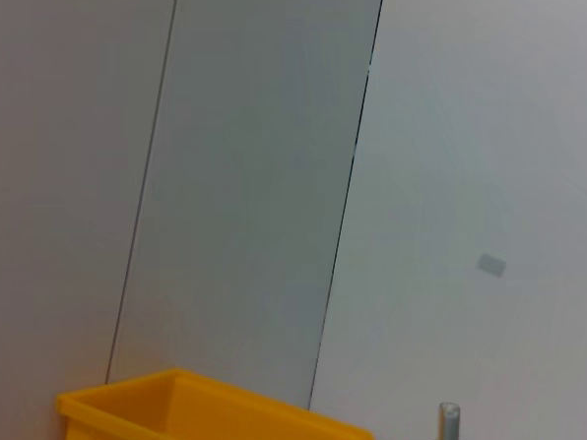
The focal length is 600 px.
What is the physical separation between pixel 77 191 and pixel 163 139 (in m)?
0.09

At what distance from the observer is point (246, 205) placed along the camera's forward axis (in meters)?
0.60

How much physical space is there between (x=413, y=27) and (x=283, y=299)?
1.313ft

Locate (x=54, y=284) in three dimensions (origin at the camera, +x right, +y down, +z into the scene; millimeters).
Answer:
(-159, 43, 398)

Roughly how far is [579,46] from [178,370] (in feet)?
1.91

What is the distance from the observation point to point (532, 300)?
717mm

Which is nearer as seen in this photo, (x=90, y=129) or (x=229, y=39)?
(x=90, y=129)

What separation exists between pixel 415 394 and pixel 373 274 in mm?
159

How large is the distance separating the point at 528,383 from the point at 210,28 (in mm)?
533

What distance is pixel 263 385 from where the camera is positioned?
69.4 cm

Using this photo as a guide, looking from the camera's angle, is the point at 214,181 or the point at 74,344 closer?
the point at 74,344

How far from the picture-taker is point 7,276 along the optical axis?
364 mm

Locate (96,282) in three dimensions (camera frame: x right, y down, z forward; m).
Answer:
(-0.142, 0.045, 0.431)

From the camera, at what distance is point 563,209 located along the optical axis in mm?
711

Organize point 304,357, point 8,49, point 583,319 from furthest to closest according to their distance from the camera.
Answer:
point 304,357 → point 583,319 → point 8,49

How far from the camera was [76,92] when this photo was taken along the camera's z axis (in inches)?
15.34

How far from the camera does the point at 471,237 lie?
0.75 m

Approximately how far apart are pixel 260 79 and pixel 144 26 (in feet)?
0.55

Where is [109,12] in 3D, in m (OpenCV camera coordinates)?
(-0.124, -0.140, 0.405)

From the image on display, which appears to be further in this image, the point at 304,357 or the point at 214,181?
the point at 304,357

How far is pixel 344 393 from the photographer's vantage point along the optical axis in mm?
801

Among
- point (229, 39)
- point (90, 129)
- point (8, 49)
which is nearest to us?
point (8, 49)

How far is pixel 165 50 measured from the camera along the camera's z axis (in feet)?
1.51
